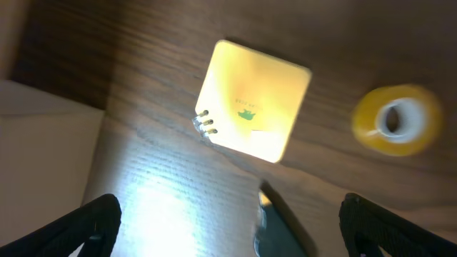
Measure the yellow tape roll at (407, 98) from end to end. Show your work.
True size ≈ 7.5 cm
Edge pixels: (352, 126), (441, 115)
Apparent size = √((441 - 352)² + (126 - 115)²) = 90 px
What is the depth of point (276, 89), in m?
0.186
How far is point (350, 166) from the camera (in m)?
0.203
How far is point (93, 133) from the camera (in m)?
0.201
